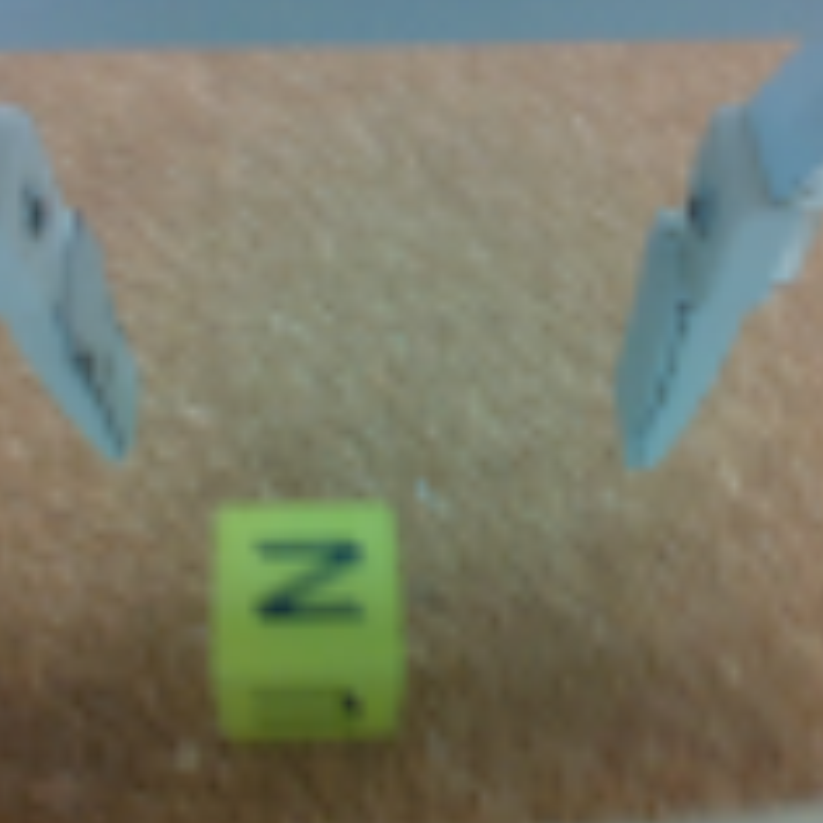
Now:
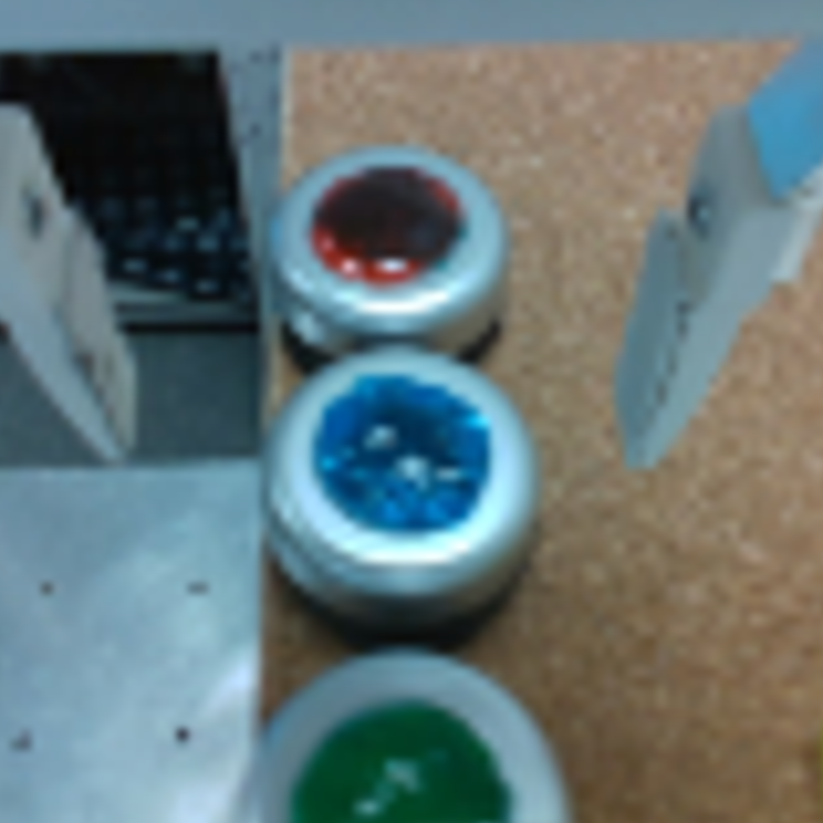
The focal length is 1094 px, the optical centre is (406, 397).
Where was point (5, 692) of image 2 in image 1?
out of view
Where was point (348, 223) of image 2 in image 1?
out of view
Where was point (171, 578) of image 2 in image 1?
out of view
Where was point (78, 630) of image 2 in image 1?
out of view
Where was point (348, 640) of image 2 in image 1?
out of view
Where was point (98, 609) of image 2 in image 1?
out of view
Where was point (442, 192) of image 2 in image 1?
out of view
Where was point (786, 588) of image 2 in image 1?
[227, 447]
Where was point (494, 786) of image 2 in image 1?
out of view
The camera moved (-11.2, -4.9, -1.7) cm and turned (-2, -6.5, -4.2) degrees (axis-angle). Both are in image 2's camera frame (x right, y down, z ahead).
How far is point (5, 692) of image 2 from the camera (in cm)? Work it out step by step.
In image 1: out of view, so can't triangulate
Depth by eye ~ 71.9 cm
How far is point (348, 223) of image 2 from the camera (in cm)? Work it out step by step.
In image 1: out of view, so can't triangulate
Depth by eye ~ 30.0 cm
